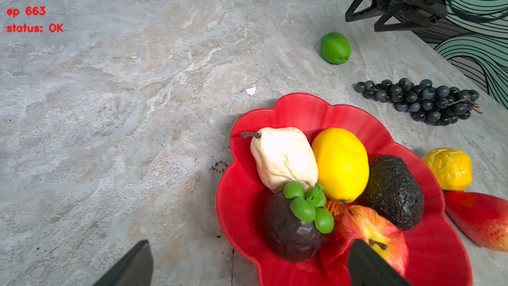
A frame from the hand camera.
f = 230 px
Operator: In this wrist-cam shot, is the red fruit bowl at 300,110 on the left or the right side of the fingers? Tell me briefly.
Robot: To reach the red fruit bowl at 300,110, the hand has to go right.
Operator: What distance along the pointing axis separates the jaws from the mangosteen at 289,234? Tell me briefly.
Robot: The approach depth from the fingertips to the mangosteen at 289,234 is about 7.2cm.
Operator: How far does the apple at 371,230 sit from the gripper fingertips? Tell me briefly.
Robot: Distance from the claw tips to the apple at 371,230 is estimated at 15.3cm.
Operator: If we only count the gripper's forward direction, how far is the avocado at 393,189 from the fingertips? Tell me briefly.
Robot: The approach-axis offset between the TCP and the avocado at 393,189 is 11.9cm.
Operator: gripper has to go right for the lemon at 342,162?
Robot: yep
